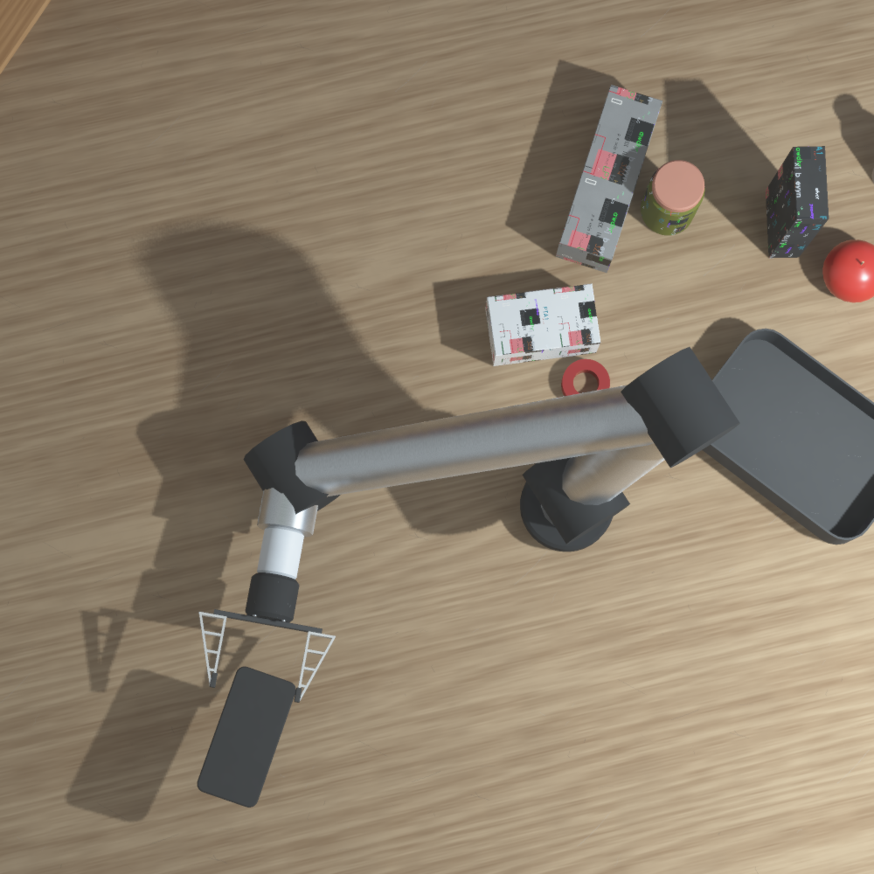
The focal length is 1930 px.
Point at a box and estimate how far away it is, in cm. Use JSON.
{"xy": [608, 178], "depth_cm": 236.9}
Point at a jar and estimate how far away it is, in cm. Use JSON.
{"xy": [672, 197], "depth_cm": 231.8}
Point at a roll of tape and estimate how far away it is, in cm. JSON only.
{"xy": [582, 368], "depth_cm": 238.5}
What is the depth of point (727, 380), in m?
2.400
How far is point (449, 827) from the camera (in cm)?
231.6
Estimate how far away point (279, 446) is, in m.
2.265
